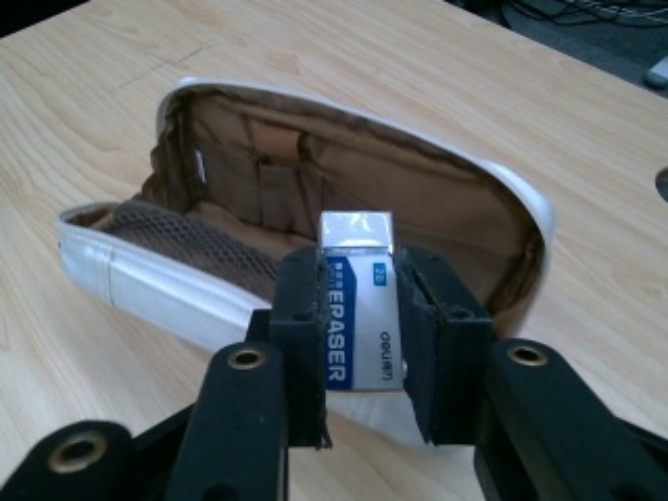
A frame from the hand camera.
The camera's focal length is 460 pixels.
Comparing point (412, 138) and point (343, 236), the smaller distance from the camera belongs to point (343, 236).
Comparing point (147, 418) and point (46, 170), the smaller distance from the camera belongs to point (147, 418).
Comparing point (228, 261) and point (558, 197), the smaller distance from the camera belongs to point (228, 261).
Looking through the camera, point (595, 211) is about 311 mm away.
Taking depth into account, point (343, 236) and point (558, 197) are 253 mm apart.
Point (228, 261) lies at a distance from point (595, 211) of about 250 mm.
